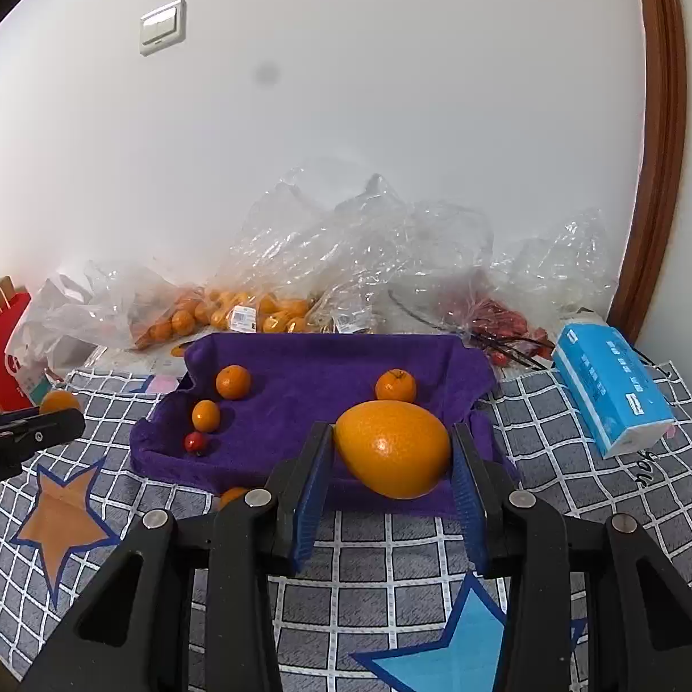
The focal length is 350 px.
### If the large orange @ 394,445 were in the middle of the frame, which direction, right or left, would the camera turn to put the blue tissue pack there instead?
Right.

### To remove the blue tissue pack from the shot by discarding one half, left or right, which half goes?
Right.

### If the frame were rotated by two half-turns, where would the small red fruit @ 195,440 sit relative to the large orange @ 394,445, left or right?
Left.

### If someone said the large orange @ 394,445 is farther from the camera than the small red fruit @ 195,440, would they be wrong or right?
Wrong.

